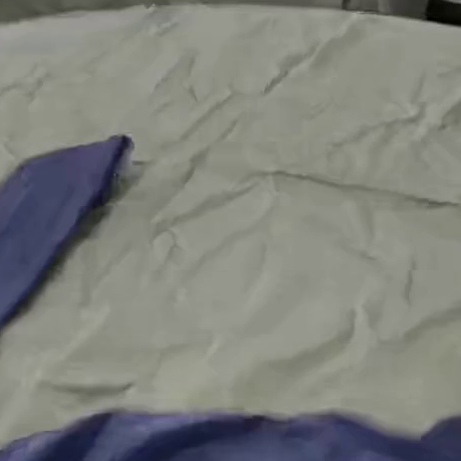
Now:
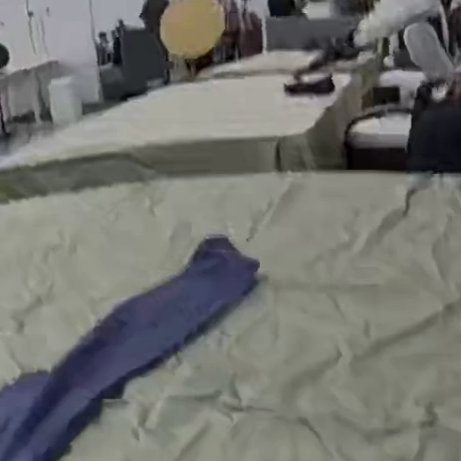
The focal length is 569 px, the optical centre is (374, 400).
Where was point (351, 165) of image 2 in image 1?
[432, 17]
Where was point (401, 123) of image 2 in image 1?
out of view
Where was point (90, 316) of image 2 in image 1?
[6, 196]
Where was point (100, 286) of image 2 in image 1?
[40, 147]
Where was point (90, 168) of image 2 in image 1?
out of view
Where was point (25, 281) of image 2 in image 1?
out of view
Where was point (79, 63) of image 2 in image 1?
out of view
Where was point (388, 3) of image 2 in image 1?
out of view
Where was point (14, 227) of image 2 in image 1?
out of view
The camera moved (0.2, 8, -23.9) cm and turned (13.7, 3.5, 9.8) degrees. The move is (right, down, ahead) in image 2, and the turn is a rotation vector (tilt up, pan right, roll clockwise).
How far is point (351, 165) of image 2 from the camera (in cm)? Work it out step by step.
In image 1: (432, 17)
Lens distortion: too large to triangulate
Depth: about 229.0 cm
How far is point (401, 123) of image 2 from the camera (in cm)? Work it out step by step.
In image 1: out of view, so can't triangulate
Depth: about 217.9 cm
